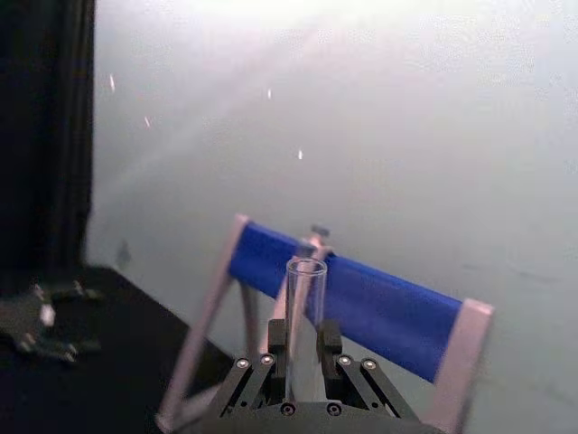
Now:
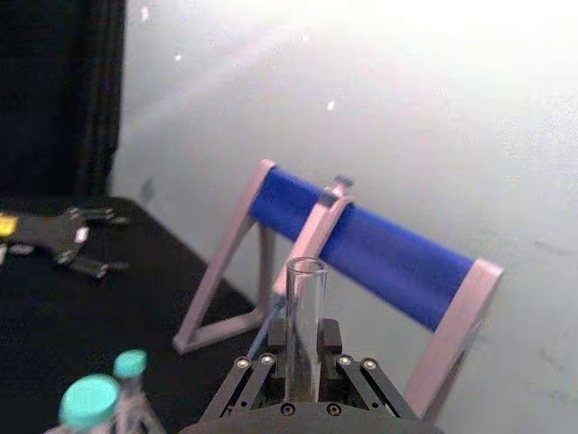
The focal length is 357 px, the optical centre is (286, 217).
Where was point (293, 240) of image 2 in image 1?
[274, 297]
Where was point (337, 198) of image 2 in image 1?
[315, 248]
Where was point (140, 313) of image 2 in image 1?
[117, 392]
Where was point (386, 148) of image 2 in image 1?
[359, 193]
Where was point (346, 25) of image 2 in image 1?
[307, 80]
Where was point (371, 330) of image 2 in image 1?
hidden
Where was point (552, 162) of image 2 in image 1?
[520, 193]
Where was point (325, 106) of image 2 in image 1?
[295, 155]
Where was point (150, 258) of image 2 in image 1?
[127, 328]
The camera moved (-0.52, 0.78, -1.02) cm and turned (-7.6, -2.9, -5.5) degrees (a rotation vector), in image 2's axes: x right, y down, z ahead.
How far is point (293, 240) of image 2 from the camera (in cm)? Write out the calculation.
Same point in image 1: (274, 297)
Lens distortion: small
Corrected for the turn = (274, 297) rotated by (7.6, 2.9, 5.5) degrees = (287, 248)
Disparity in y = 248 - 240 = 8 px, too small to triangulate
Estimated depth ≈ 40.9 cm
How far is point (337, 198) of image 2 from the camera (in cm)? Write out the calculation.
Same point in image 1: (315, 248)
Lens distortion: small
Corrected for the turn = (315, 248) rotated by (7.6, 2.9, 5.5) degrees = (332, 204)
Disparity in y = 204 - 198 = 6 px, too small to triangulate
Estimated depth ≈ 35.1 cm
